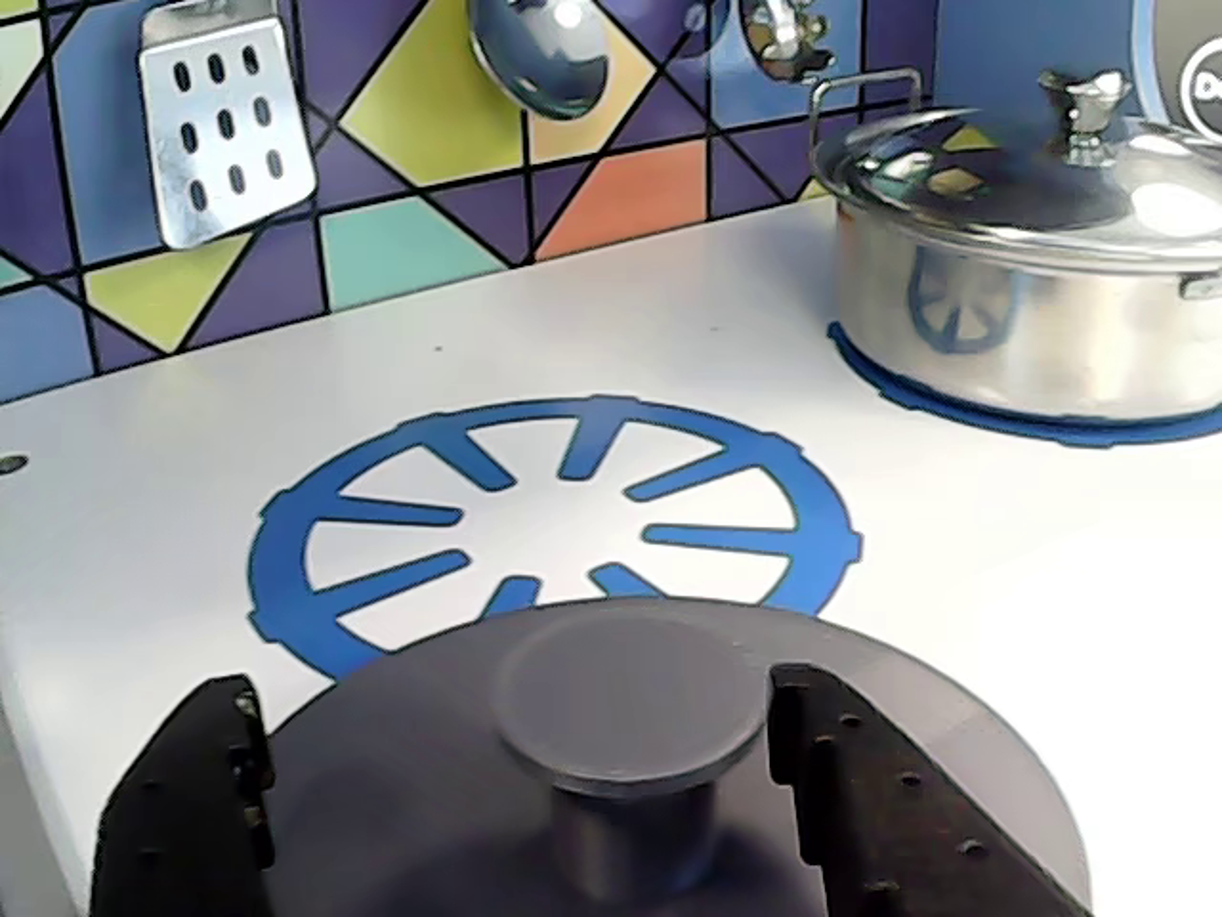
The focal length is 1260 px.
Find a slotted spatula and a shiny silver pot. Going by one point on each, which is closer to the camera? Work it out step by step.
Slotted spatula: at (214, 117), depth ≈ 24.6 cm
Shiny silver pot: at (1033, 266), depth ≈ 21.5 cm
Compare the depths: 21.5 < 24.6
Closer to the camera: shiny silver pot
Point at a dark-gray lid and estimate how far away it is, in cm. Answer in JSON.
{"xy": [974, 768], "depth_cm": 14.6}
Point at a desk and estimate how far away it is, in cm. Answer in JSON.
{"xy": [1070, 631], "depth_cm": 17.3}
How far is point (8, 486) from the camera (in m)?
0.23
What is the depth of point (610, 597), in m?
0.18
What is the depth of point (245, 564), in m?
0.20
